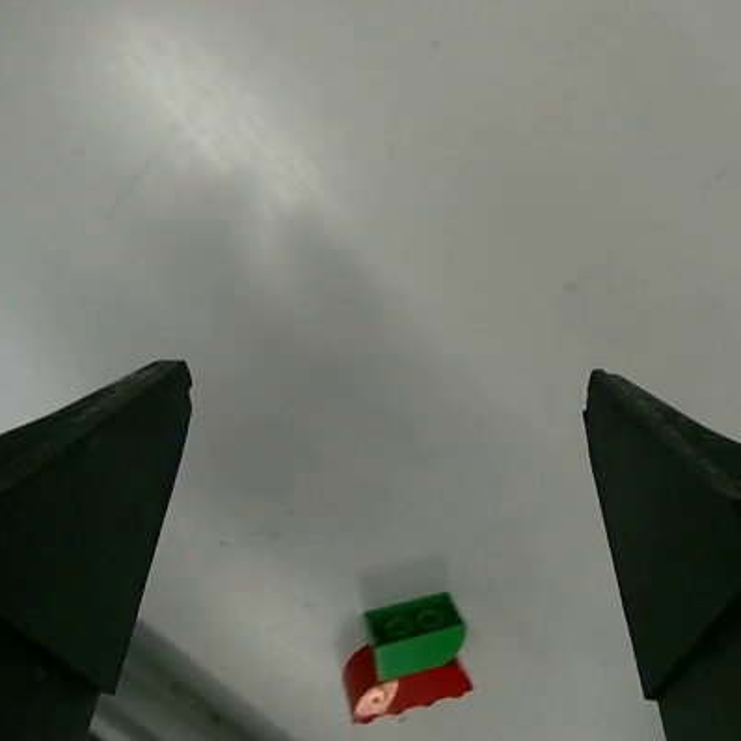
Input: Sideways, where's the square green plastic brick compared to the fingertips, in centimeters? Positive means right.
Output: +0.9
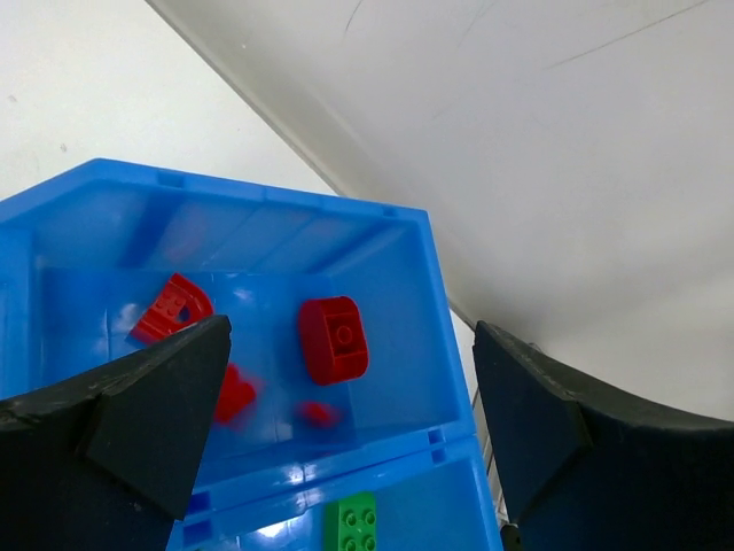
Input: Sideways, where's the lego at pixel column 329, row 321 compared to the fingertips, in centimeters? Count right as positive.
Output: -2.2
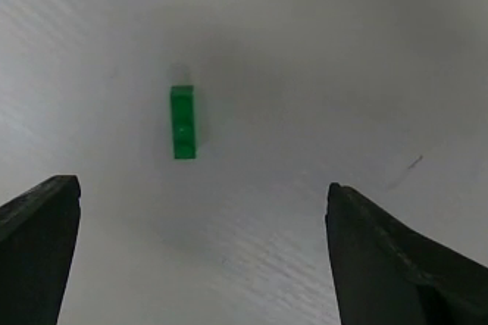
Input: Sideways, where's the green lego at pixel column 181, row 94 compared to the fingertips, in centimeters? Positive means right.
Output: -0.8
